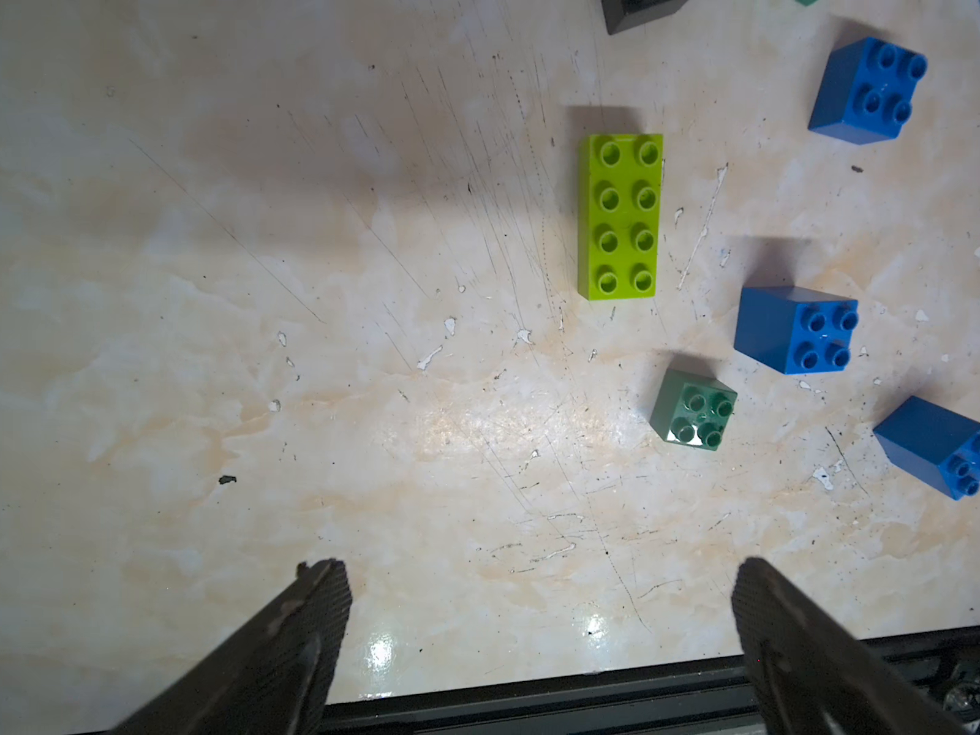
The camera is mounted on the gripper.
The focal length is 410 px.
To grasp the dark green square brick at <696, 402>, the gripper must open about 3.6 cm.
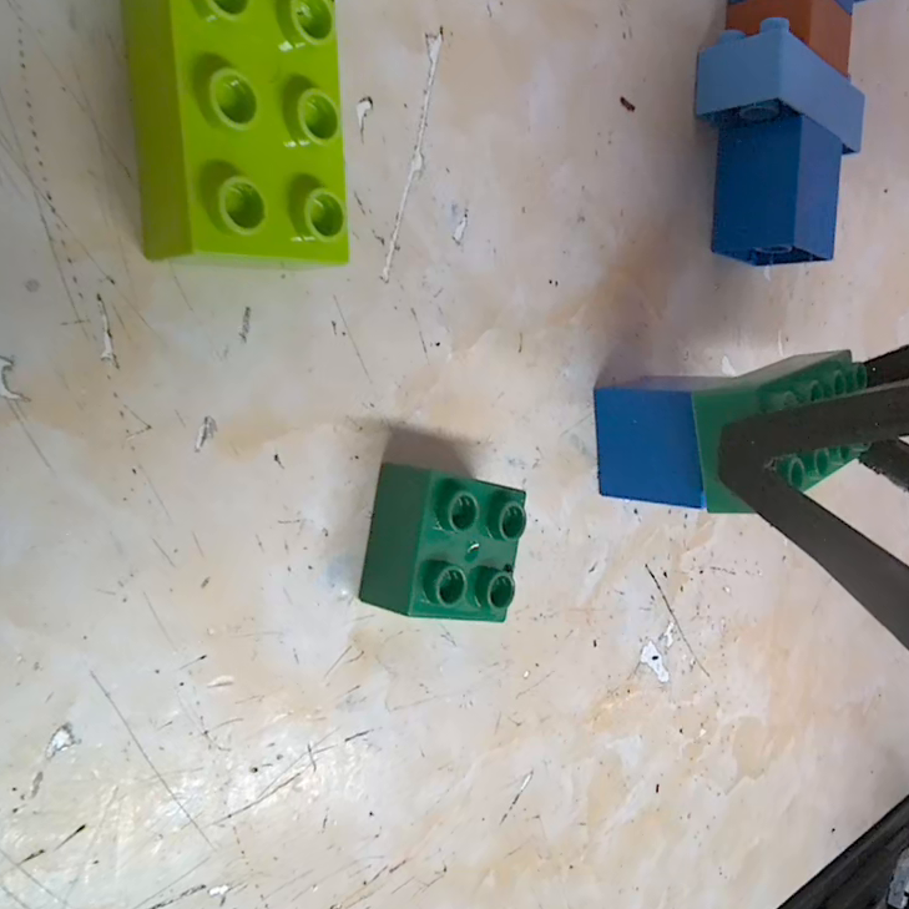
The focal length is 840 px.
To grasp the small dark green brick at <447, 521>, the gripper must open about 3.5 cm.
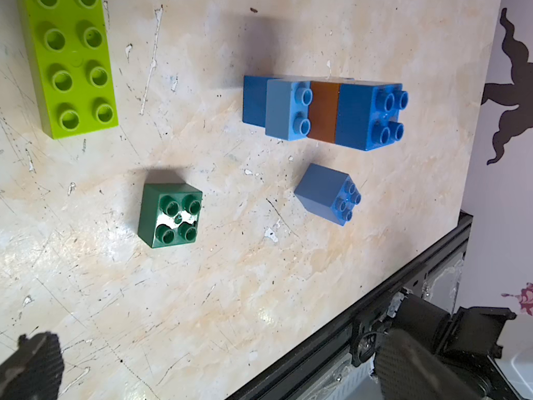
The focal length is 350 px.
To grasp the blue square at <327, 192>, the gripper must open about 5.0 cm.
